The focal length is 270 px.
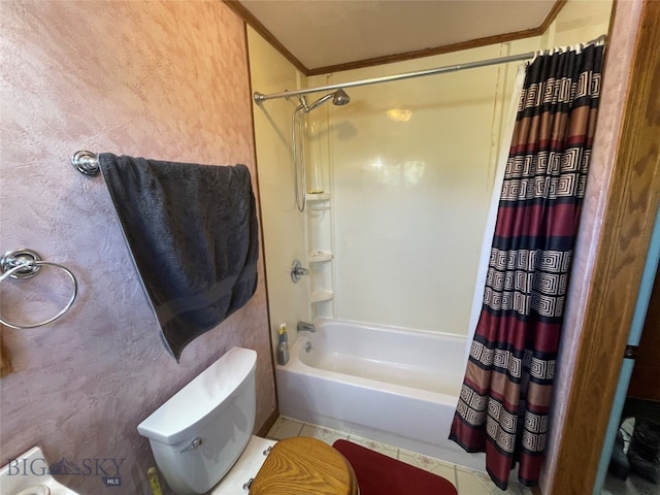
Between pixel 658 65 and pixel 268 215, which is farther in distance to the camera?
pixel 268 215

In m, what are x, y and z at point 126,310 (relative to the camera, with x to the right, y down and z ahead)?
(-0.66, 0.20, 0.88)

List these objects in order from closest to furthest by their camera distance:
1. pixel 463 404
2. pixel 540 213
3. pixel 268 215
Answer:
1. pixel 540 213
2. pixel 463 404
3. pixel 268 215

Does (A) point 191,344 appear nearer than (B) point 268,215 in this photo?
Yes

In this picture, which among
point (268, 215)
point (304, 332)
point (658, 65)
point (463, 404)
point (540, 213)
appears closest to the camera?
point (658, 65)

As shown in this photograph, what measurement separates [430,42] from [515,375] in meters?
1.88

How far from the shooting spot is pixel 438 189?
6.23 feet

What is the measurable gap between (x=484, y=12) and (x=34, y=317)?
2179 millimetres

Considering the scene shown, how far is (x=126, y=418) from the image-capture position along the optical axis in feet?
2.94

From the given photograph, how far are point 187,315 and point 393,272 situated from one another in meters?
1.55

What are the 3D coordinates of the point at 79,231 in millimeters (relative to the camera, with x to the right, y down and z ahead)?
(-699, -45, 763)

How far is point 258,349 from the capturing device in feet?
5.17

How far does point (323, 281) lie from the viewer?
2352 mm

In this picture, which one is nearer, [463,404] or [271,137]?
[463,404]

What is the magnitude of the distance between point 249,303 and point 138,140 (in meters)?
0.90

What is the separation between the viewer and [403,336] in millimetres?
2164

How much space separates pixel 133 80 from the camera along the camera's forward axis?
0.88 metres

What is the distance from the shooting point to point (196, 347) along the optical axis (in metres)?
1.15

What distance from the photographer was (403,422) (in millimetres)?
1497

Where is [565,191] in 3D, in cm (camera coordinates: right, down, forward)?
(84, -20, 97)

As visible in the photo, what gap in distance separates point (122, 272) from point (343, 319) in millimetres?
1766

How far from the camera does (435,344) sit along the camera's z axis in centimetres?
207

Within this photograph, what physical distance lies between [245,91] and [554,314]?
168 cm
